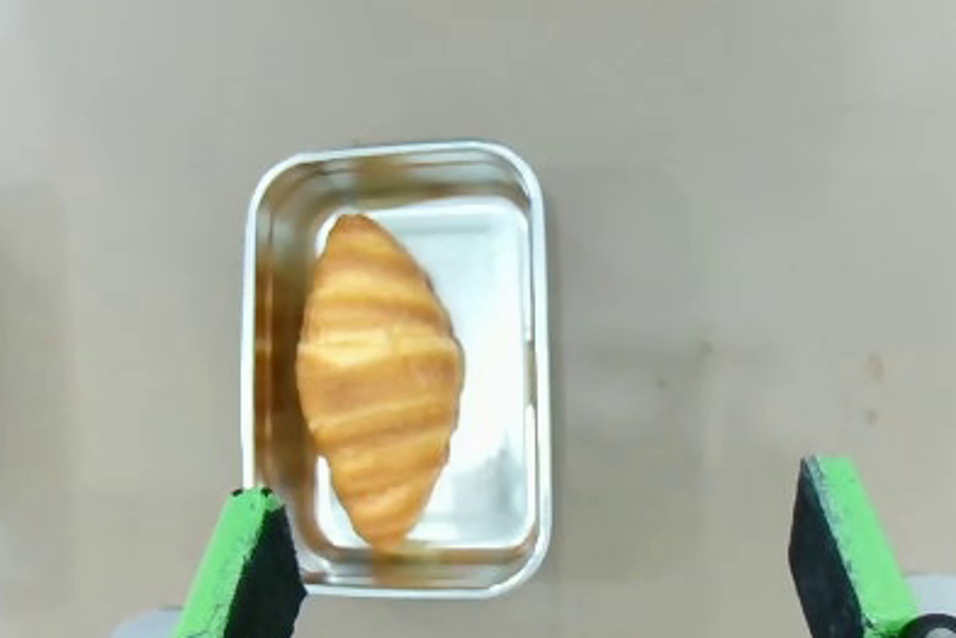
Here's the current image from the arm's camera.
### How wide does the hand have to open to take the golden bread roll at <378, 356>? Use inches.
About 2.7in.

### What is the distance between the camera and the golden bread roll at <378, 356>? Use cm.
Somewhere near 35.7cm.

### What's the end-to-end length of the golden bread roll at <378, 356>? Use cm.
I'd guess 14.0cm.

